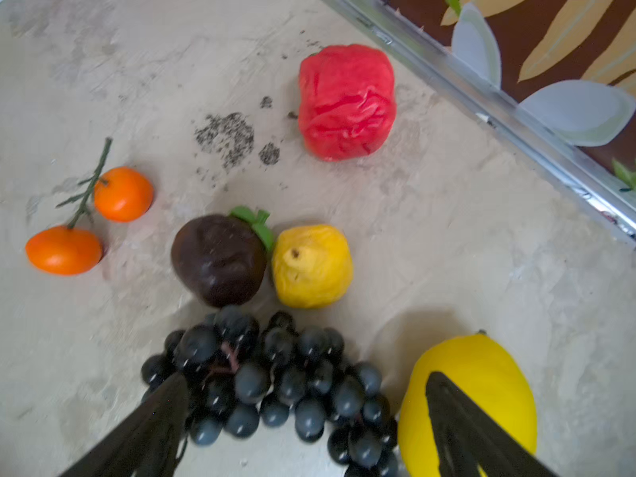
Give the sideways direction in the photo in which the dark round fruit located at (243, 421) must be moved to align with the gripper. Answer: right
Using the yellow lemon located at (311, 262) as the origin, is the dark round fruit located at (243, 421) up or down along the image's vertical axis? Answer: down
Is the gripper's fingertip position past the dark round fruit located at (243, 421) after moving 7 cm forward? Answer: Yep
